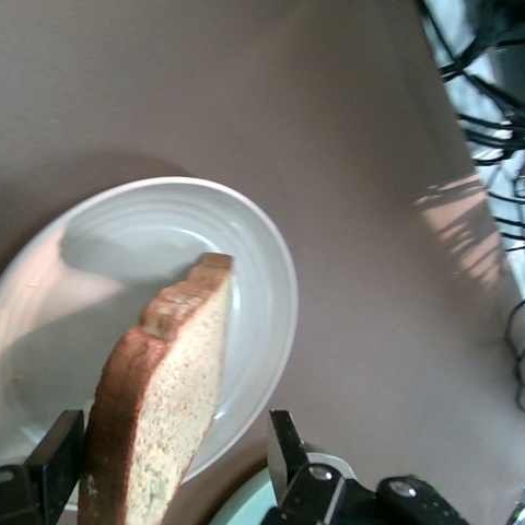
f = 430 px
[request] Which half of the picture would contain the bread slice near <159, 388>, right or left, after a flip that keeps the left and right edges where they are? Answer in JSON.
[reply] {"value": "left"}
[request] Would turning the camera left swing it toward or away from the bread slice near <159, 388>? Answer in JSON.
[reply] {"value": "toward"}
